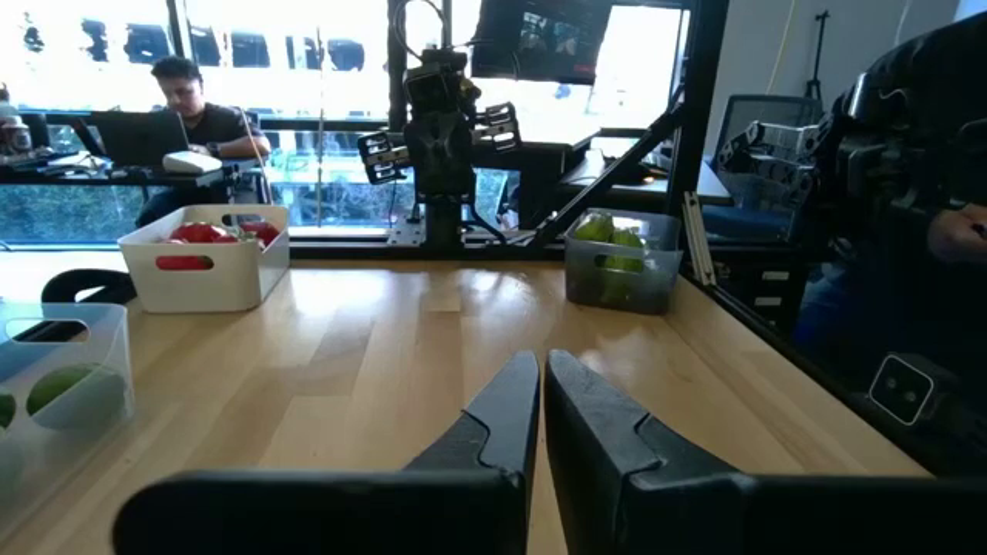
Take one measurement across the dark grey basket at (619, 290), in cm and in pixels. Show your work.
Actual size ≈ 13.0 cm
Edges: (567, 255), (679, 267)
Apparent size = √((679 - 567)² + (267 - 255)²) = 113 px
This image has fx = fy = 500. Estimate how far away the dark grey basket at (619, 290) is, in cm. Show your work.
Distance from the camera = focal length · actual size / apparent size = 500 · 13.0 / 113 = 57.5 cm
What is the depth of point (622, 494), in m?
0.055
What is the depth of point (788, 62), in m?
3.265
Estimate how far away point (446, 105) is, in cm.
57.0
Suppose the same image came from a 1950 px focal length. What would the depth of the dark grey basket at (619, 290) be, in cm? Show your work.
Distance from the camera = focal length · actual size / apparent size = 1950 · 13.0 / 113 = 224.3 cm
